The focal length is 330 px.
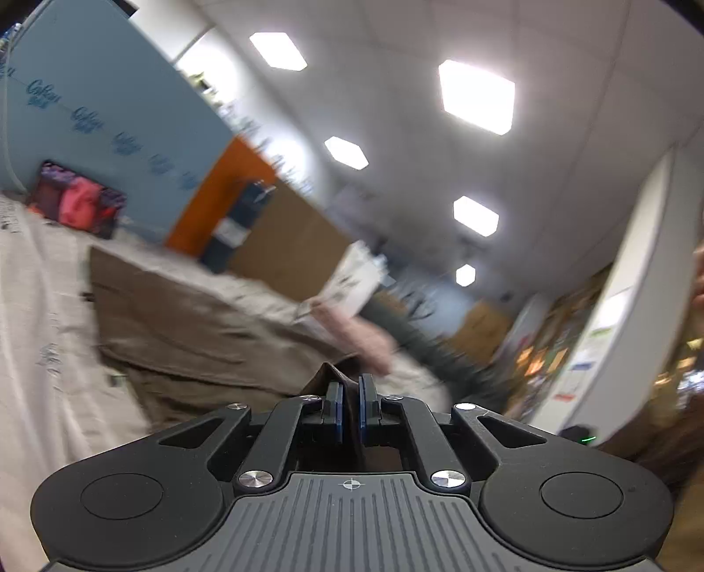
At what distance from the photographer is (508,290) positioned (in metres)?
5.381

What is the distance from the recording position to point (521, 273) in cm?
479.1

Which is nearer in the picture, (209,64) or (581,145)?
(581,145)

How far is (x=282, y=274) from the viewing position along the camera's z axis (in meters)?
0.951

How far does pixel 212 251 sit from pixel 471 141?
2931 mm

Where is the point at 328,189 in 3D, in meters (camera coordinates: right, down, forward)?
(-0.477, -2.101, 5.803)

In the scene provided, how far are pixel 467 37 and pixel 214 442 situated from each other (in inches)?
98.44

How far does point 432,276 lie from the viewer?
18.736ft

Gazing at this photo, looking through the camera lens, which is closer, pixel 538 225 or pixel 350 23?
pixel 350 23

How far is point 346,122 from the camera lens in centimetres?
385.8

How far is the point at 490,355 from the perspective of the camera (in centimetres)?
407.3

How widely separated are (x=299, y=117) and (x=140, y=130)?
490.2 cm

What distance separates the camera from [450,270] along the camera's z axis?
5.599m

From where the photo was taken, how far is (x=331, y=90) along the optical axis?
3277 mm

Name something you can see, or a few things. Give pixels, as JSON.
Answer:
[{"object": "brown garment", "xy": [189, 325]}]

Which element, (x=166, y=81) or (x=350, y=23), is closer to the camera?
(x=166, y=81)

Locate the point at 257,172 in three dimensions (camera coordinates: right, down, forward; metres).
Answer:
(-0.225, -0.304, 0.699)

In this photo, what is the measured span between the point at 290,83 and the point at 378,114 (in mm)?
1382
